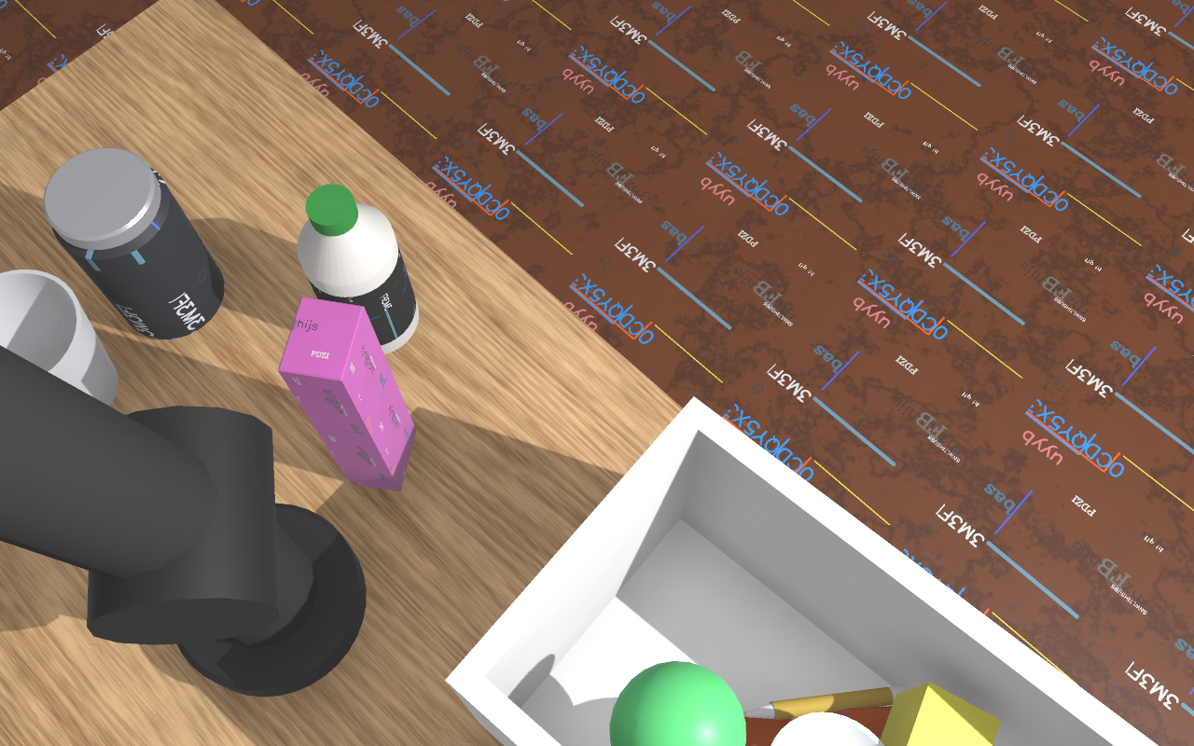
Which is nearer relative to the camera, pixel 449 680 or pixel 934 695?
pixel 449 680

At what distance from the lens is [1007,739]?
2.146ft

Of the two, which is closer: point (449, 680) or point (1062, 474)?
point (449, 680)

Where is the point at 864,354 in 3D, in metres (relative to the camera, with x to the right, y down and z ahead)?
(0.384, -0.026, 1.645)

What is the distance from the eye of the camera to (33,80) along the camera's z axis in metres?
1.86

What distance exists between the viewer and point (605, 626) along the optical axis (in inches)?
29.40

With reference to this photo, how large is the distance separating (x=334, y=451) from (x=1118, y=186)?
1.45 m

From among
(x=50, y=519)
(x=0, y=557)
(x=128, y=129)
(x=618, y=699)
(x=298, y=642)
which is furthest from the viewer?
(x=128, y=129)

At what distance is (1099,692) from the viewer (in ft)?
4.76

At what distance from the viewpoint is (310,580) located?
70.9 centimetres

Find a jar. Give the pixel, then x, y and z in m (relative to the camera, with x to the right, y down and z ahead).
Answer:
(133, 241), at (-0.293, -0.083, 0.726)

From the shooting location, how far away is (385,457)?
73.3cm

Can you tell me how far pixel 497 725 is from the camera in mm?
561

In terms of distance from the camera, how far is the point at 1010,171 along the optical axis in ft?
5.81

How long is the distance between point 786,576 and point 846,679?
0.08 m

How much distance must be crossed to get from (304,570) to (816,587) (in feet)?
1.01

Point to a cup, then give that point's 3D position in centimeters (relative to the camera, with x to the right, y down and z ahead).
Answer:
[50, 332], at (-38.5, -2.9, 80.8)

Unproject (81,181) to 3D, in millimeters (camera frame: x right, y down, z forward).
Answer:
(-326, -121, 725)

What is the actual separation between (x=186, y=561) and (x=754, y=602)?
14.52 inches
